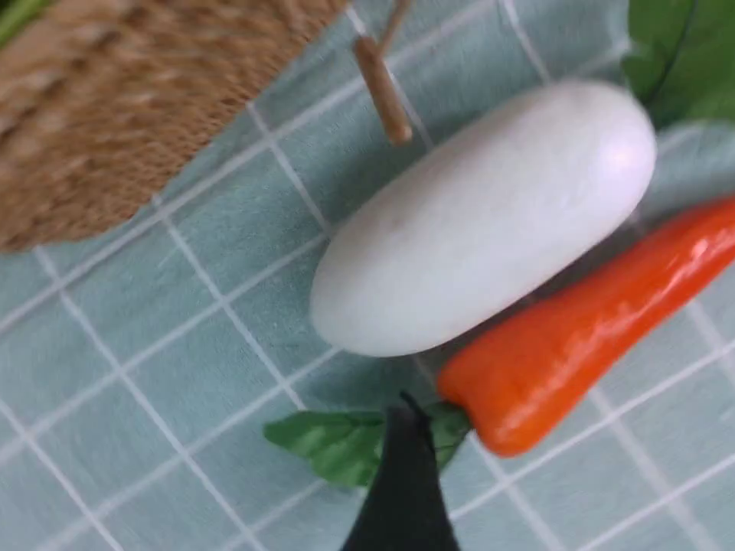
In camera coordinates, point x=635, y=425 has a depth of 26.3 centimetres.
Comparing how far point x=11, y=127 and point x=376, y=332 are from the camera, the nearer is point x=11, y=127.
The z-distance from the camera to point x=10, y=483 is 26.5 centimetres.
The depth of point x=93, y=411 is 26.2 centimetres.
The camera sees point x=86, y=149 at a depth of 16.5 centimetres.
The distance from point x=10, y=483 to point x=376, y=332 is 16.1 centimetres.
